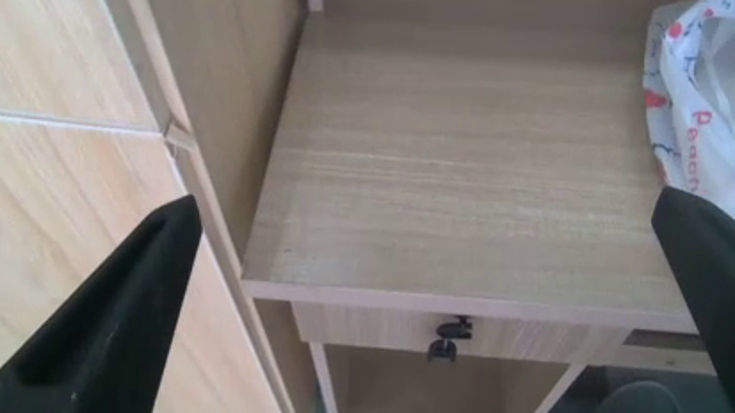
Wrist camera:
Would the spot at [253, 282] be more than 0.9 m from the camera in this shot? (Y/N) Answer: N
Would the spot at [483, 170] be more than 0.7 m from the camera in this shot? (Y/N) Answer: N
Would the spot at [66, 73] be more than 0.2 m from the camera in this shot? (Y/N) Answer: Y
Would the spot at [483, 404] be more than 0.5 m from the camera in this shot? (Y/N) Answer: Y
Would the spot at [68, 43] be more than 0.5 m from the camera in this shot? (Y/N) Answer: N
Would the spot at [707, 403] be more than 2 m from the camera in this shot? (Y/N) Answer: N
